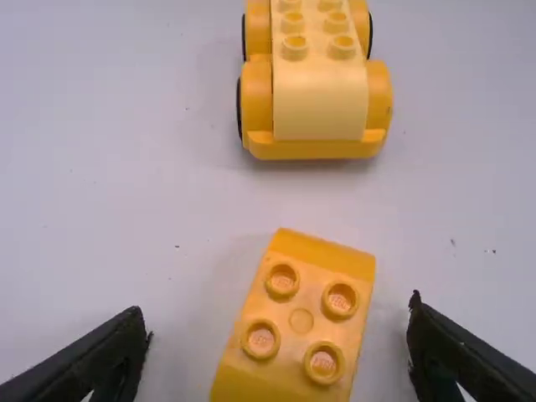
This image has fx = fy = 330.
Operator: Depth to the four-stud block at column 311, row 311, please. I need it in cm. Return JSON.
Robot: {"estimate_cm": 8.4}
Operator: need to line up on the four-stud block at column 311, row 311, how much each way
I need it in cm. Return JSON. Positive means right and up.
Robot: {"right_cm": 0.9, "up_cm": 1.1}
